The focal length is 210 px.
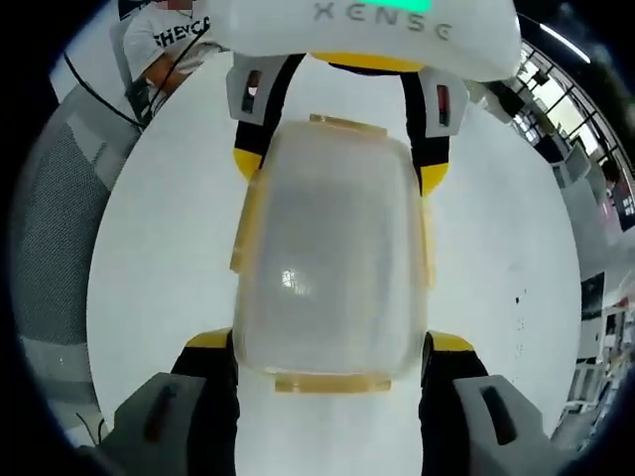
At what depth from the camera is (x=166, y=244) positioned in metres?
0.165

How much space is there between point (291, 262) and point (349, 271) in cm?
3.3

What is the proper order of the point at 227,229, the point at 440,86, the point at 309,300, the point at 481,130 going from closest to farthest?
the point at 440,86 → the point at 309,300 → the point at 227,229 → the point at 481,130

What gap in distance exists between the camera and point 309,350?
0.102 m

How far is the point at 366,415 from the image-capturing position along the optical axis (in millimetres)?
145

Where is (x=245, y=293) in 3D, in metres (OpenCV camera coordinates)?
(-0.044, 0.028, 0.106)

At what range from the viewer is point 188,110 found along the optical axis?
221 millimetres

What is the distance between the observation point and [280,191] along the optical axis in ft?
0.408

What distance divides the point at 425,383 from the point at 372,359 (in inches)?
1.37

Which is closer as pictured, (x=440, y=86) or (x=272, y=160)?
(x=440, y=86)

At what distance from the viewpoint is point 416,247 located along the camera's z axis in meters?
0.127

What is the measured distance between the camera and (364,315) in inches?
4.35

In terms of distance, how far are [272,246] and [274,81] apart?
88 millimetres

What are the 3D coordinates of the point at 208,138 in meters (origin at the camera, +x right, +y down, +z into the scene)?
(-0.144, -0.127, 0.209)

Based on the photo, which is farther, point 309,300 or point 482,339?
point 482,339

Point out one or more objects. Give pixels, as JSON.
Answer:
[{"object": "grey mesh chair", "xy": [50, 238]}]

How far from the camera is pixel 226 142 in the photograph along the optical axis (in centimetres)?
21.0

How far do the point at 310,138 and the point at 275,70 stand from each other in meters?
0.068
